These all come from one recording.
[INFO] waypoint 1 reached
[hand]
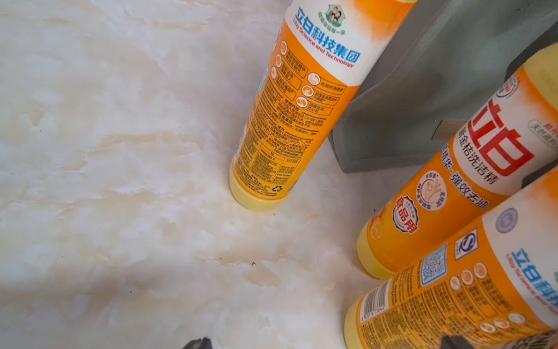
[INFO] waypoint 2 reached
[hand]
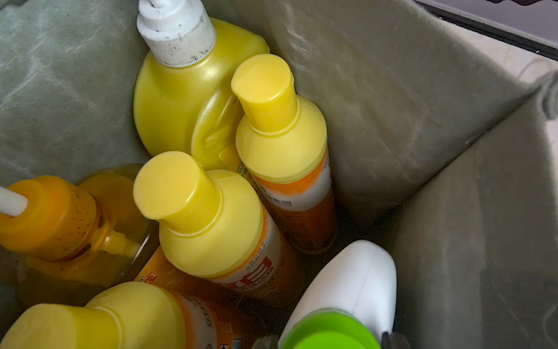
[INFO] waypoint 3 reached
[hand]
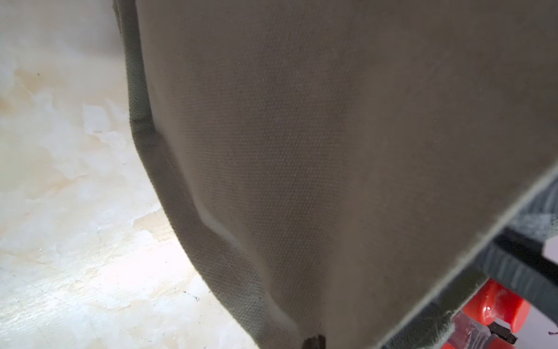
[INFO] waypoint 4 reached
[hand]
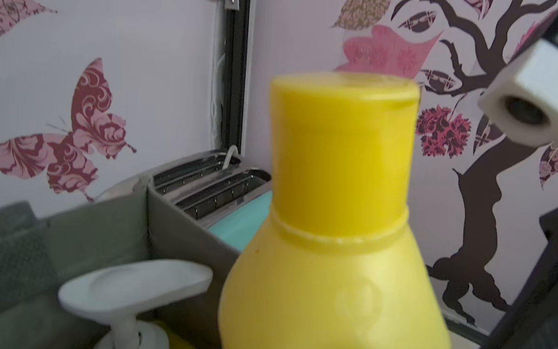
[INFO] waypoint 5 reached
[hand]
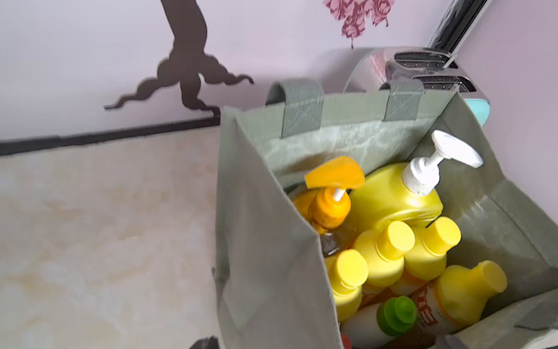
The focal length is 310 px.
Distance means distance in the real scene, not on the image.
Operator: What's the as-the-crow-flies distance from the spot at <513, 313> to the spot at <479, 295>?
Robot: about 45mm
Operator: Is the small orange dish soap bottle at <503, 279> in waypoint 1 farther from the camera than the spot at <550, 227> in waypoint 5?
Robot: nope
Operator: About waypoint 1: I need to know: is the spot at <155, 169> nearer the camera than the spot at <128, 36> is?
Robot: yep
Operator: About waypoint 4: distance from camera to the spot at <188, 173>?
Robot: about 423mm
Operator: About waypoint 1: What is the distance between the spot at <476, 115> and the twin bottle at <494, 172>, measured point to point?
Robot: about 36mm
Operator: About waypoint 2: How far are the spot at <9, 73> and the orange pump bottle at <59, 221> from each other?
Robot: about 65mm
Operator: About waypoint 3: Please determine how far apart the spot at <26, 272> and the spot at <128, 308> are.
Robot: about 67mm
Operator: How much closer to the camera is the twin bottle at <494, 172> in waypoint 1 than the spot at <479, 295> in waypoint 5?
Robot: 112mm
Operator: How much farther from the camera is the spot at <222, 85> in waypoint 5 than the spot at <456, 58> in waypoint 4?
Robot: 178mm
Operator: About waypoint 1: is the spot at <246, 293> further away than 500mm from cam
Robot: nope
